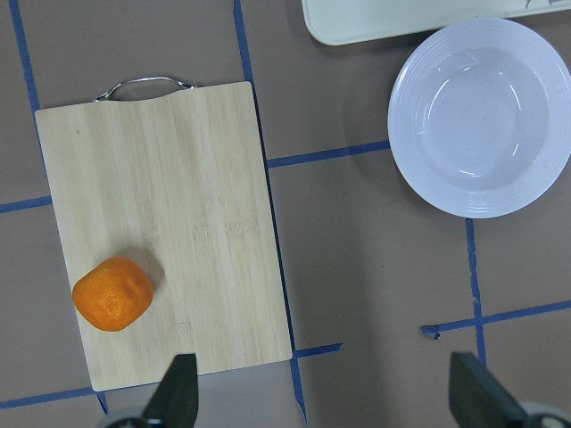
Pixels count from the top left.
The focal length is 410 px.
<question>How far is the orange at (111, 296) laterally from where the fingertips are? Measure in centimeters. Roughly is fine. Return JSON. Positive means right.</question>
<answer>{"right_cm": -19}</answer>
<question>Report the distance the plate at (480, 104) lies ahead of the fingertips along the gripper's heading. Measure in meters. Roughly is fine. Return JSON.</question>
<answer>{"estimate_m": 0.35}</answer>
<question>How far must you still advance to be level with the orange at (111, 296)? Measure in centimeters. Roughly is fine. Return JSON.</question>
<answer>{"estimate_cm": 25}</answer>
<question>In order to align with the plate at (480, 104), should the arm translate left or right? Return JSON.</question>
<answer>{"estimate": "right"}</answer>
